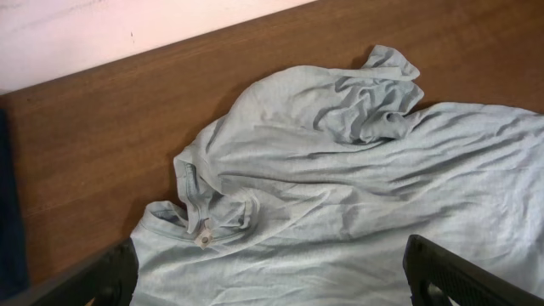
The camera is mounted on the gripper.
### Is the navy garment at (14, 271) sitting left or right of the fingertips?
left

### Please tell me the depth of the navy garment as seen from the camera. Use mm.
around 270 millimeters

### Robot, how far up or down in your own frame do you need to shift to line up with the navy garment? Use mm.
down by 151 millimeters

